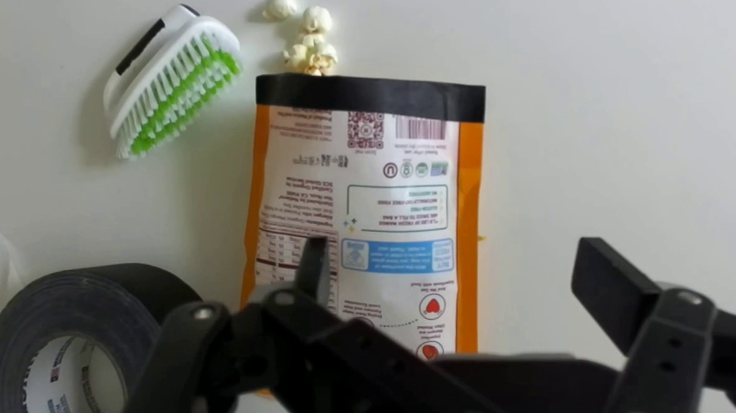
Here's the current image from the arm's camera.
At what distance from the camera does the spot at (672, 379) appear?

It's 8.1 centimeters away.

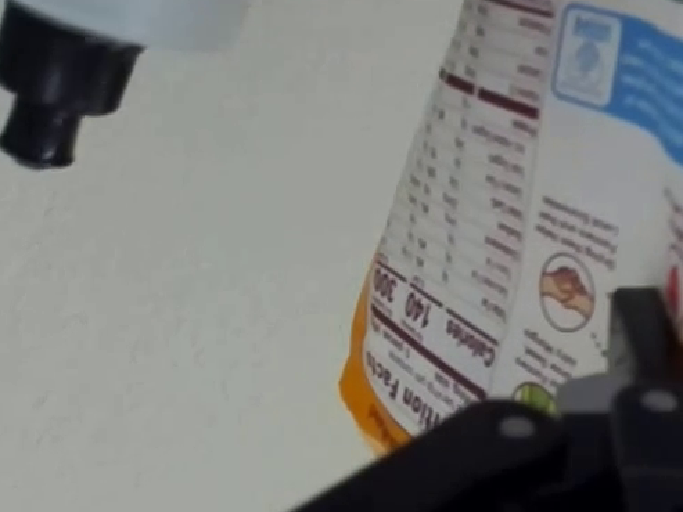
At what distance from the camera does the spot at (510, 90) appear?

It's 17.9 centimeters away.

